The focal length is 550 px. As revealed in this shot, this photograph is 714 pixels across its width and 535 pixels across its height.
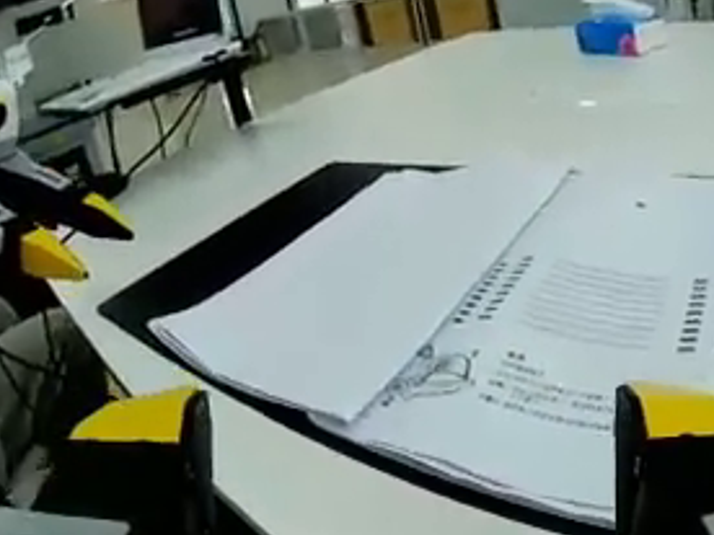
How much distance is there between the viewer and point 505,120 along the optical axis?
615 mm

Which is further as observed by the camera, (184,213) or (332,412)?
(184,213)

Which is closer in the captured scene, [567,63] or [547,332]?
[547,332]

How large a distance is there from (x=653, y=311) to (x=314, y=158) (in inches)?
19.00

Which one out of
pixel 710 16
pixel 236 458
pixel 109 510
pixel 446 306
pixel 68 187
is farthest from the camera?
pixel 710 16

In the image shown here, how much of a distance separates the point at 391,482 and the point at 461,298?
5.29 inches

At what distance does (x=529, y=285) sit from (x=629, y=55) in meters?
0.660

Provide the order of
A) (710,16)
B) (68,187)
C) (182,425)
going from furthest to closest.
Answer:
(710,16) → (68,187) → (182,425)

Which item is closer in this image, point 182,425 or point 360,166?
point 182,425

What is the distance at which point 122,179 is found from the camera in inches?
30.08

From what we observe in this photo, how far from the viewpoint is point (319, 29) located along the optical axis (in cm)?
557.8

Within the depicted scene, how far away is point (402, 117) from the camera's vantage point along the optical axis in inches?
28.48

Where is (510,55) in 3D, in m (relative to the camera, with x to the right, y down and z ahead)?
(0.292, -0.399, 0.950)

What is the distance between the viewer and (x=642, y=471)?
0.253 ft

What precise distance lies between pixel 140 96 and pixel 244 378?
536mm

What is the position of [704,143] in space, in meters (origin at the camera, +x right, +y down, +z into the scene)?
(0.316, -0.102, 0.415)

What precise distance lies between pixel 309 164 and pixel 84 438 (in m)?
0.574

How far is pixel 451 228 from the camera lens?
16.00 inches

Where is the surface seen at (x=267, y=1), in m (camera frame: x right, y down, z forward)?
(-1.055, -2.918, 5.503)

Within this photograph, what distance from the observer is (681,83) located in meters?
0.574

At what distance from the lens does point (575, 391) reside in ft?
0.749

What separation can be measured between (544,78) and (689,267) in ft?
1.823

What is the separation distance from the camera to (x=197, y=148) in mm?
864
